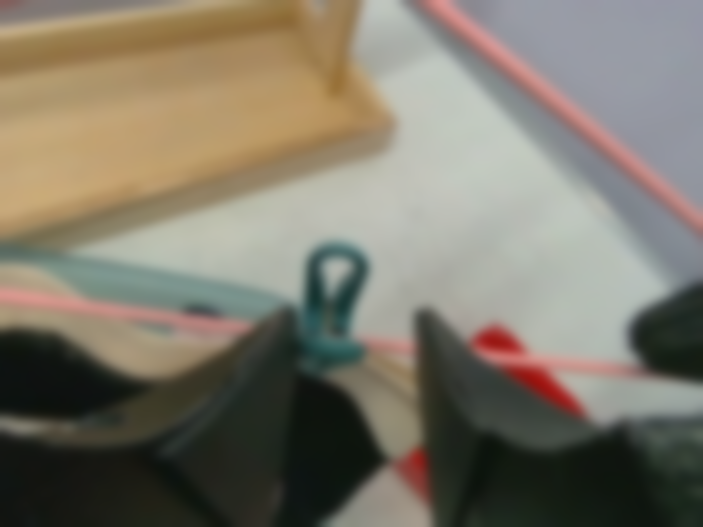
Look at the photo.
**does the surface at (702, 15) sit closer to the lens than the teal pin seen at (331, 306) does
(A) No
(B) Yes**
(A) No

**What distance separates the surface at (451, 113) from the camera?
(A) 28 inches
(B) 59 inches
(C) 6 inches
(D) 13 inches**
(A) 28 inches

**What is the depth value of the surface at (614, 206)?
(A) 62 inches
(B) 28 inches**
(B) 28 inches

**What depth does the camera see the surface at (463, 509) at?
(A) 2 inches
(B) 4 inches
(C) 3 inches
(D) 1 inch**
(C) 3 inches

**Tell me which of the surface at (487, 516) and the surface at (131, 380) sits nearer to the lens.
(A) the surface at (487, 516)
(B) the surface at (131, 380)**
(A) the surface at (487, 516)

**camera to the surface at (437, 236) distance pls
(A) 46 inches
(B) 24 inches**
(B) 24 inches

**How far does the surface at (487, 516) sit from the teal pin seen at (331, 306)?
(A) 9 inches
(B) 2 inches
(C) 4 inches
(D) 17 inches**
(C) 4 inches

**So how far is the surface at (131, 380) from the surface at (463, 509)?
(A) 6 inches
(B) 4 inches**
(A) 6 inches

